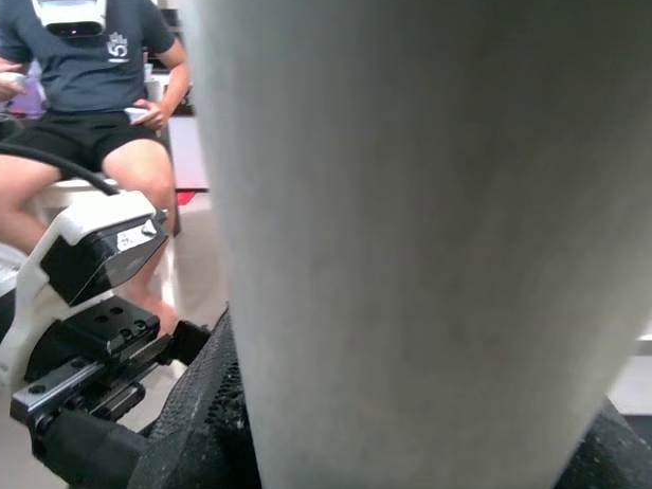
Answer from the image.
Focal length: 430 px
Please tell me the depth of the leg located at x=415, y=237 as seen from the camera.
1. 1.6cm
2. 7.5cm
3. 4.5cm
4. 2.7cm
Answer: 3
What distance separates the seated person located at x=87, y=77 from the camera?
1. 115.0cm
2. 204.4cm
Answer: 1
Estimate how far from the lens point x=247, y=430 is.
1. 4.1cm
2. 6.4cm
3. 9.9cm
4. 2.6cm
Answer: 2
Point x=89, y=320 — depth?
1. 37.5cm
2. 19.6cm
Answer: 2
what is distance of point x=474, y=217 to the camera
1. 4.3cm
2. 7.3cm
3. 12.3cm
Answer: 1
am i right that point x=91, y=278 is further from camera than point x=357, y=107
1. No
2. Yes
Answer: 2
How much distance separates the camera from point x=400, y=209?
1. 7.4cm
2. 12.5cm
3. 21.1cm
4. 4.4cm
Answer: 4
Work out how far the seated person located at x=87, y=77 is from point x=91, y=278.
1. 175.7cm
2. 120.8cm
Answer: 2
